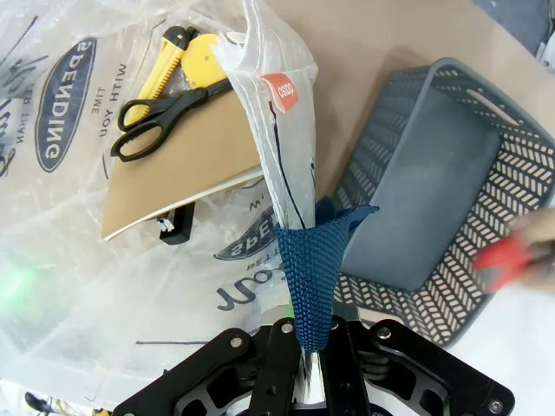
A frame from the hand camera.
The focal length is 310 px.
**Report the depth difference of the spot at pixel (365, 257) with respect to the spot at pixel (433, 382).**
34.9 cm

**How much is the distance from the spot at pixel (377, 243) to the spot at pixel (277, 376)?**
36.2 cm

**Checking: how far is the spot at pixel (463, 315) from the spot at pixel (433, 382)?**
34.9 cm

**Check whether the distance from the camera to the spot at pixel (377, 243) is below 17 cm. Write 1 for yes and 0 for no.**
0

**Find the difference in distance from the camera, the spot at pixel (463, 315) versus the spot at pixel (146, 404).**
27.9 cm

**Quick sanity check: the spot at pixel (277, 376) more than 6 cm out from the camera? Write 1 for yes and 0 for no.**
1

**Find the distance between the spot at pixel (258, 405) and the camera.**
7.0 cm

